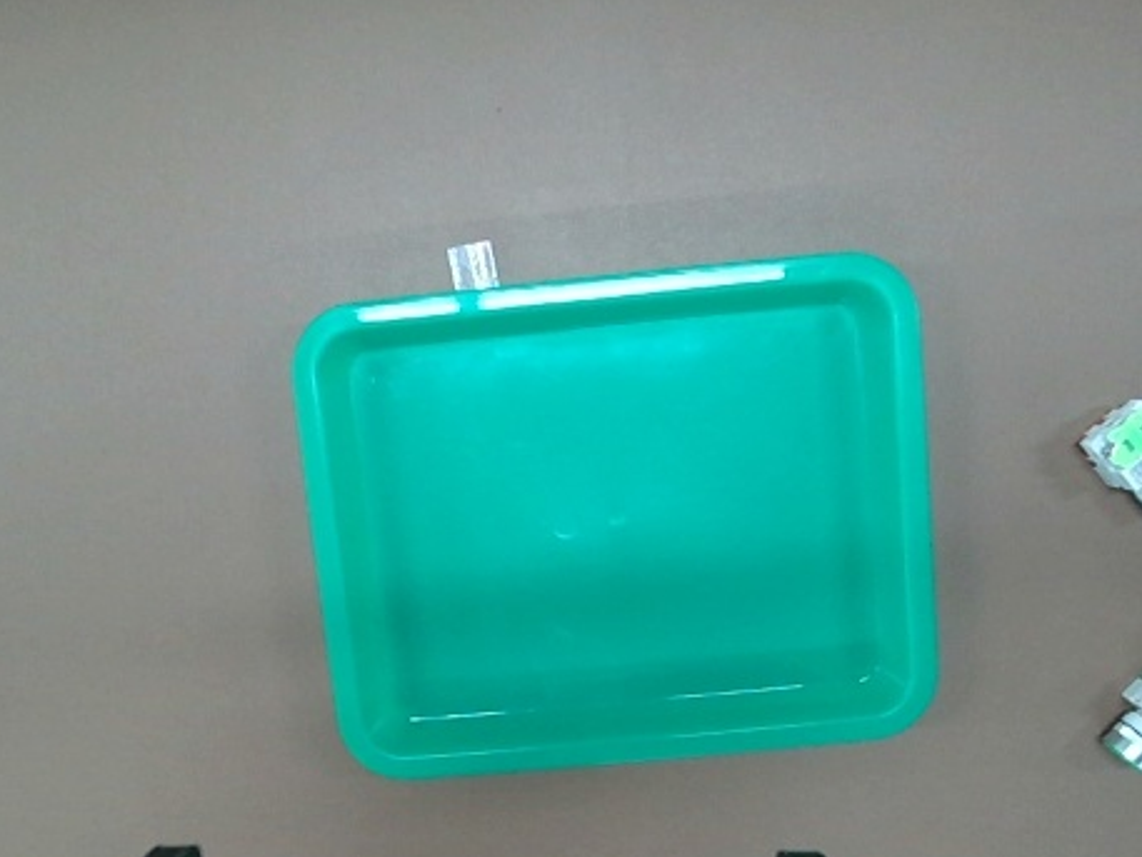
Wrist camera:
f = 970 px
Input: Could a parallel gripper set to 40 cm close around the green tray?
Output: yes
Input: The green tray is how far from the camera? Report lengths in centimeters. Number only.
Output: 52.3
